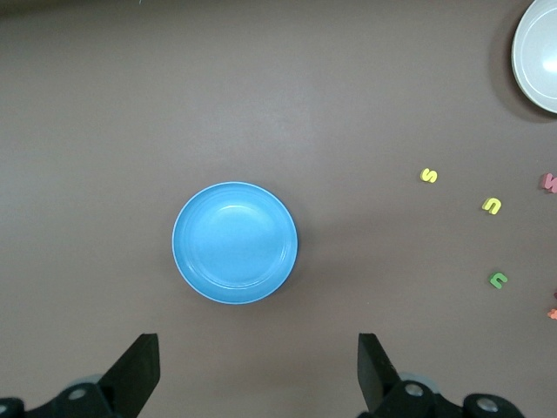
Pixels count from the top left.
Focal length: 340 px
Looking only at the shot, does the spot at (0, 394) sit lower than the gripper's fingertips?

yes

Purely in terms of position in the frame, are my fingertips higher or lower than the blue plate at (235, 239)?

lower

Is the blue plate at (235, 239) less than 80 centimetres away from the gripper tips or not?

yes

